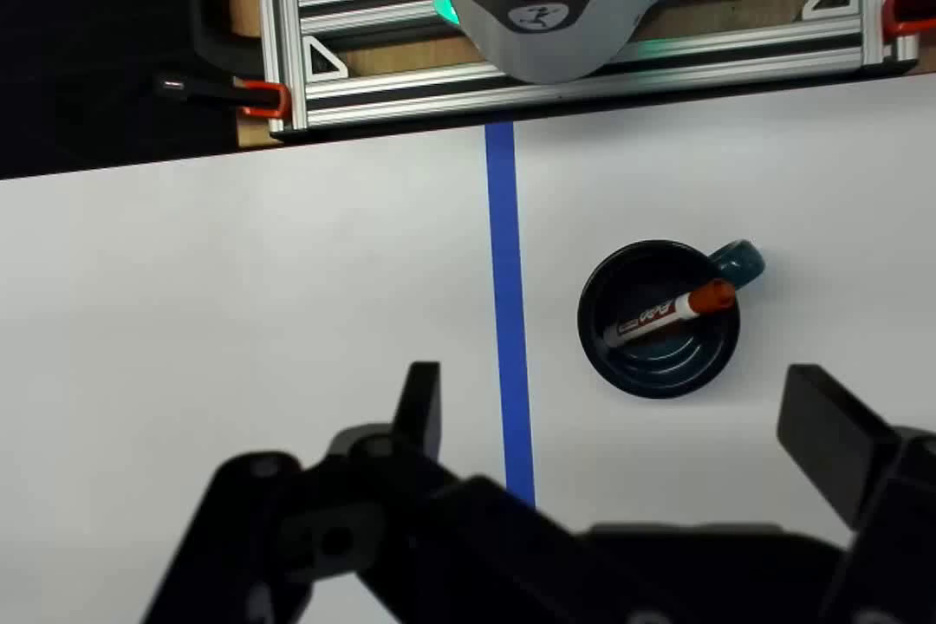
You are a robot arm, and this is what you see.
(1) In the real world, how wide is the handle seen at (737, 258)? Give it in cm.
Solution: 2.9 cm
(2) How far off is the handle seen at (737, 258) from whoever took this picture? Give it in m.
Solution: 0.412 m
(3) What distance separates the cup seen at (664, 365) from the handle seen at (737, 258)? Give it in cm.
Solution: 8.7 cm
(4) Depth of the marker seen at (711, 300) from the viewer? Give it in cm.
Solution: 38.7 cm
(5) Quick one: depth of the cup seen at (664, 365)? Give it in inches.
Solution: 17.4 in
